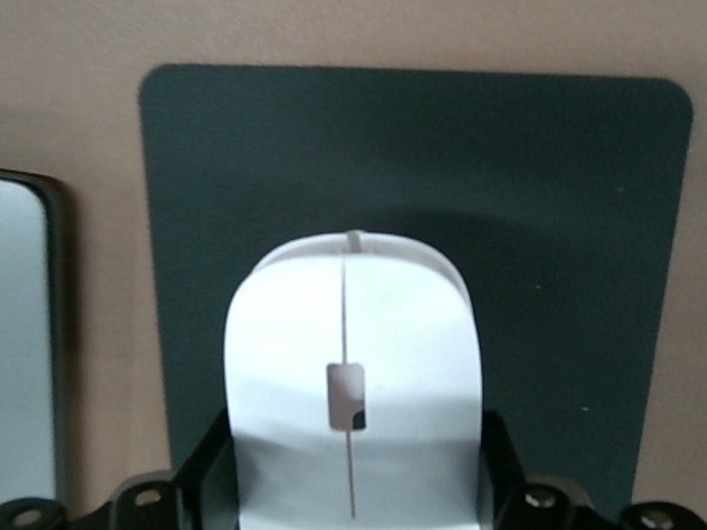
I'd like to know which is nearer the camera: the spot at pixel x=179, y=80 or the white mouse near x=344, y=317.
white mouse near x=344, y=317
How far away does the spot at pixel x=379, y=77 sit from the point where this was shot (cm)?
17.9
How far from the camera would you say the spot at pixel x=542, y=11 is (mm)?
168
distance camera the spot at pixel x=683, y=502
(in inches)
8.4
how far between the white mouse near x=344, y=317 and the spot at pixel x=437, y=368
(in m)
0.022
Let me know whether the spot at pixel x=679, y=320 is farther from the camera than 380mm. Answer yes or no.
no
